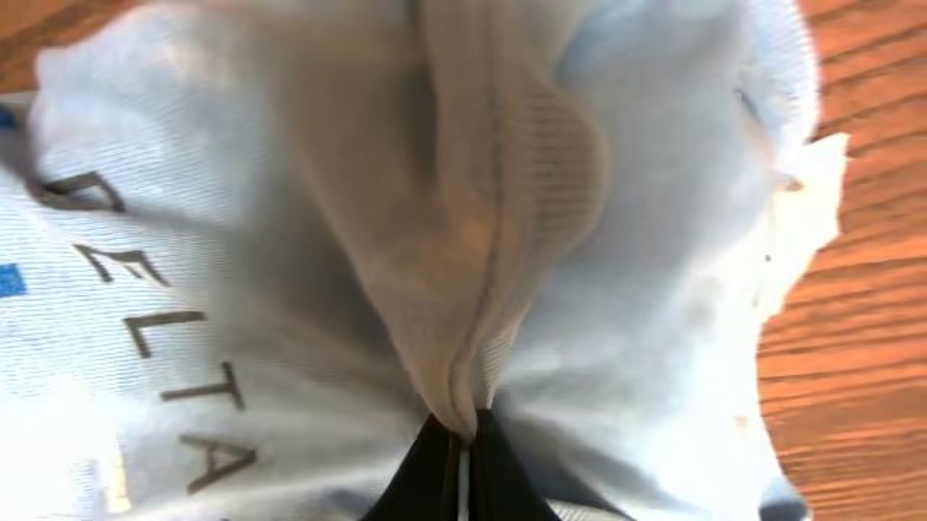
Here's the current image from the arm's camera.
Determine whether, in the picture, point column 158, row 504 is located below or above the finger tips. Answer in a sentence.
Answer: Point column 158, row 504 appears below the finger tips in the picture.
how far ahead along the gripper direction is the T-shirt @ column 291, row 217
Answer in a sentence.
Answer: Along where the gripper points, the separation between its tips and the T-shirt @ column 291, row 217 is 0.5 centimetres.
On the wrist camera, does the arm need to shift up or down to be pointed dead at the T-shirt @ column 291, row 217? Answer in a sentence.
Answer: Judging by the wrist camera, the tool tip reaches alignment with the T-shirt @ column 291, row 217 by moving up.
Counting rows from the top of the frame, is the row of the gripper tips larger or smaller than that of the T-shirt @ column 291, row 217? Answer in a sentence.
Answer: The row number is larger for the gripper tips.
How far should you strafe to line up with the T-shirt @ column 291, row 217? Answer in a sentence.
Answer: The left/right displacement of the T-shirt @ column 291, row 217 relative to the tool tip is 2.9 centimetres to the left.
